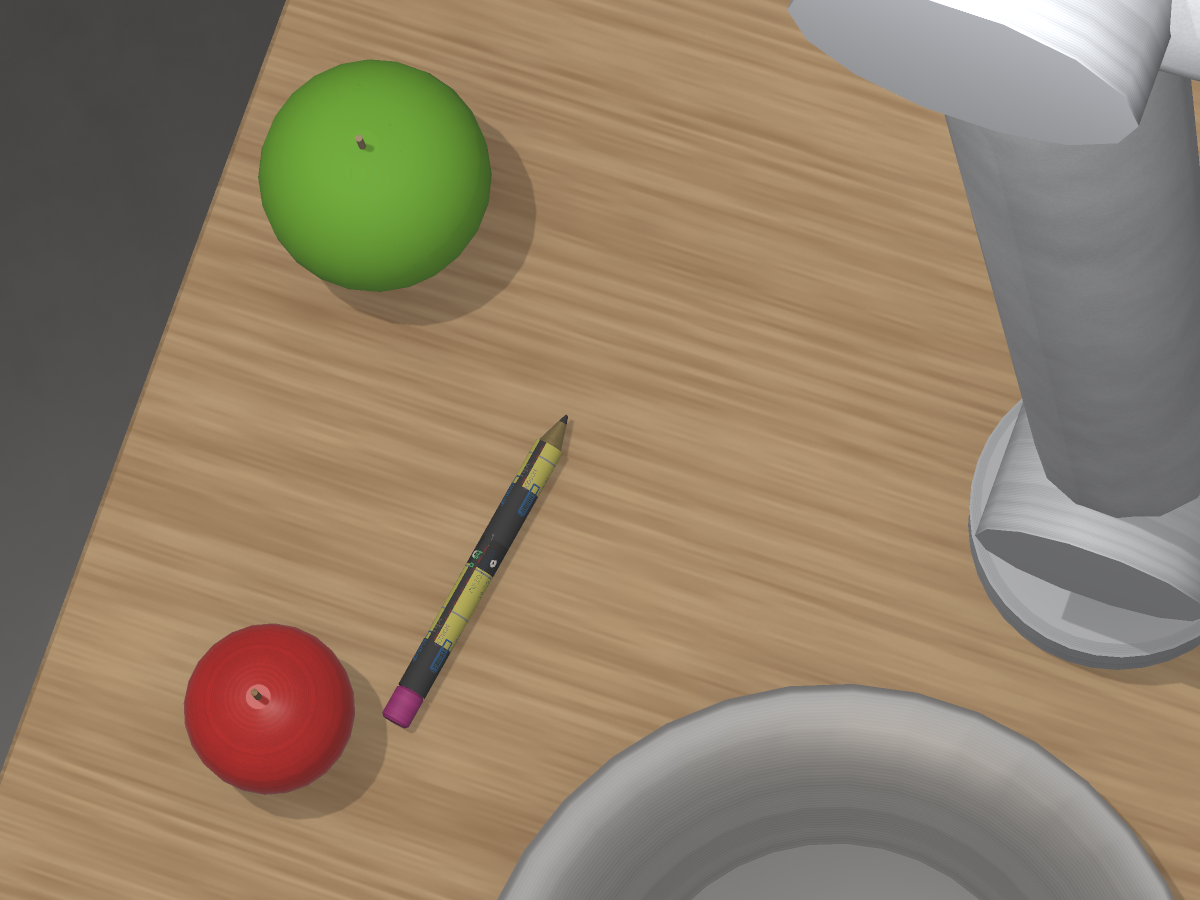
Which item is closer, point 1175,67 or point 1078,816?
point 1175,67

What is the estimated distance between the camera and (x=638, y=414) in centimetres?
156.2

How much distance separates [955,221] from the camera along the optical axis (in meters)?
1.569

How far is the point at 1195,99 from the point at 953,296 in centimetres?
11.4

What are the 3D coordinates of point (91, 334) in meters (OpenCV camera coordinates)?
(-0.296, -0.067, 2.529)

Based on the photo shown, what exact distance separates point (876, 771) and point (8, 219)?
1.148m

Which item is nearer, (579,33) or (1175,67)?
(1175,67)

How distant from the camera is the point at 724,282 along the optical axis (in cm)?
157.0

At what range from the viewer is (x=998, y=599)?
4.970 ft

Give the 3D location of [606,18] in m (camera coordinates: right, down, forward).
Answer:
(0.002, -0.159, 1.594)

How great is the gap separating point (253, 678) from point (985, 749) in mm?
256

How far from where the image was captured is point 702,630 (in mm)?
1544

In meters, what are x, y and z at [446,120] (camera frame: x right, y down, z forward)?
(-0.054, -0.116, 1.522)

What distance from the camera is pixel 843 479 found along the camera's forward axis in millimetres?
1552

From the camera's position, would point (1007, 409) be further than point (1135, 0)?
Yes

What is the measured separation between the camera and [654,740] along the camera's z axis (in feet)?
4.984

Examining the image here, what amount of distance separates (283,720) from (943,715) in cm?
23.0

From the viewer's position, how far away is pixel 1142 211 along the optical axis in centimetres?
108.2

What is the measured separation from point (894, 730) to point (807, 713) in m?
0.031

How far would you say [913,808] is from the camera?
1.516m

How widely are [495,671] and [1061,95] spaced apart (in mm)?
655
